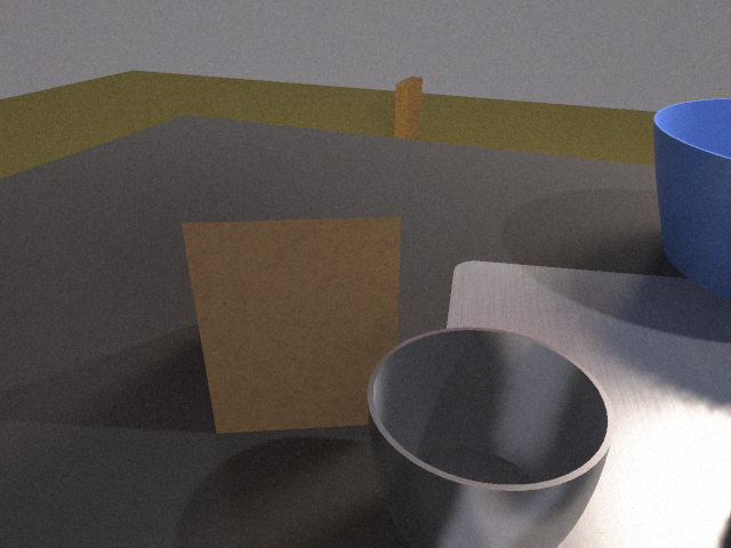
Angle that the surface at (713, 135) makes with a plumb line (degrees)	15°
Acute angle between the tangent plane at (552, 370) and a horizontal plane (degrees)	88°
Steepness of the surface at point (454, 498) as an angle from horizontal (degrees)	89°
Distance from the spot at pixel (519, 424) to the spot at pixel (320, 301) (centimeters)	8.5 centimeters
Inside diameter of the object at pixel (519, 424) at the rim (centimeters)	6.8 centimeters
